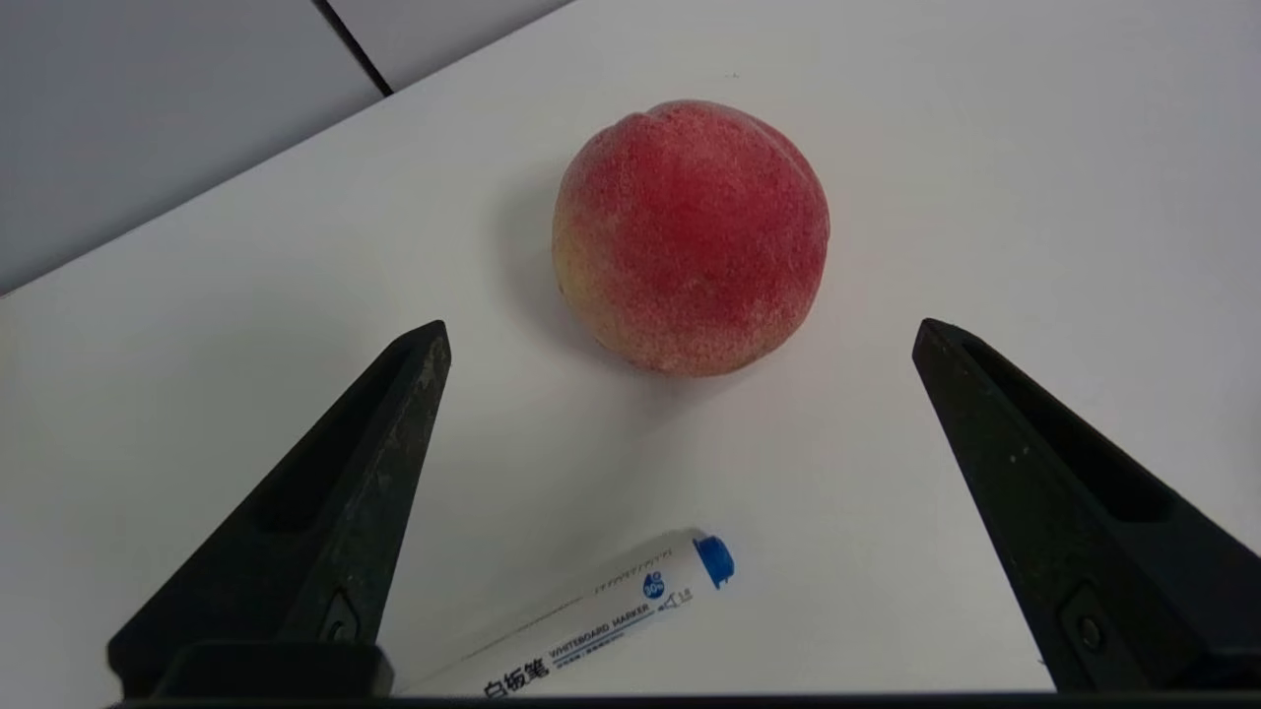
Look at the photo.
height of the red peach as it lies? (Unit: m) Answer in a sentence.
The red peach rises 0.074 meters from the table.

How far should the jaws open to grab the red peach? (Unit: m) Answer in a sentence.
The breadth of the red peach is about 0.073 meters.

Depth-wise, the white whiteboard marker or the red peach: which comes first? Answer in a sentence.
Comparing the white whiteboard marker and the red peach, the smaller distance from the camera belongs to the red peach.

